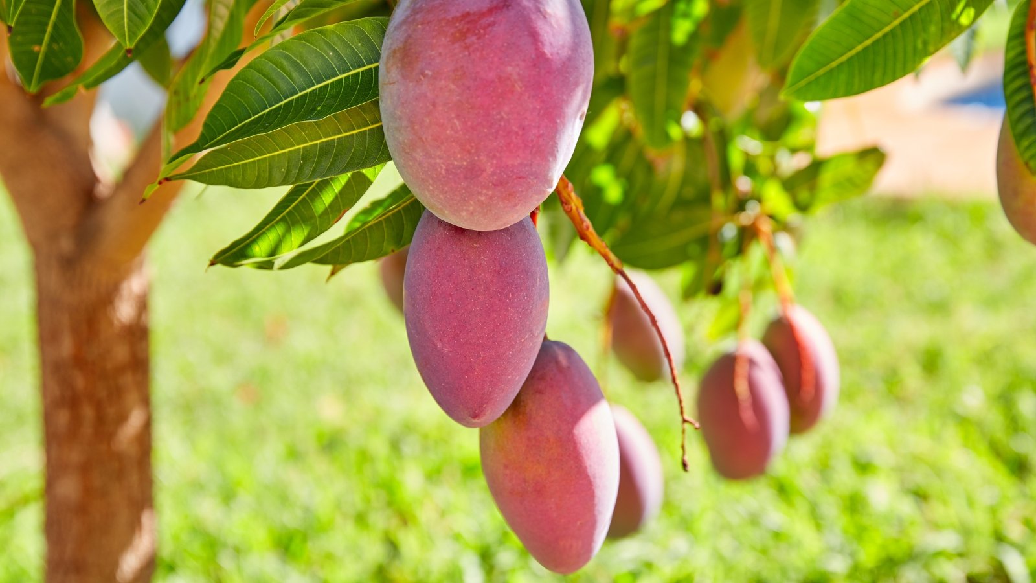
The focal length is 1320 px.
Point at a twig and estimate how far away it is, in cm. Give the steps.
Position in the image: (616, 267)
Edges: (563, 177), (689, 467)
Size in the image = √((689 - 563)² + (467 - 177)²) = 316 px
Physical size ≈ 15.9 cm
Distance from the camera = focal length × physical size / size in the image = 1320 × 15.9 / 316 = 66.4 cm
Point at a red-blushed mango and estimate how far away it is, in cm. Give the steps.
Position in the image: (554, 462)
Edges: (552, 341), (557, 572)
Size in the image = √((557 - 552)² + (572 - 341)²) = 231 px
Physical size ≈ 12.8 cm
Distance from the camera = focal length × physical size / size in the image = 1320 × 12.8 / 231 = 73.1 cm
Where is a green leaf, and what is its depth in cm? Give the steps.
Position in the image: (298, 153)
Edges: (169, 177), (382, 134)
Size in the image = √((382 - 169)² + (177 - 134)²) = 217 px
Physical size ≈ 10.2 cm
Distance from the camera = focal length × physical size / size in the image = 1320 × 10.2 / 217 = 62.0 cm
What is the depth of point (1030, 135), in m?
0.707
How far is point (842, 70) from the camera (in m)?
0.729
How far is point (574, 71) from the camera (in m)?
0.590
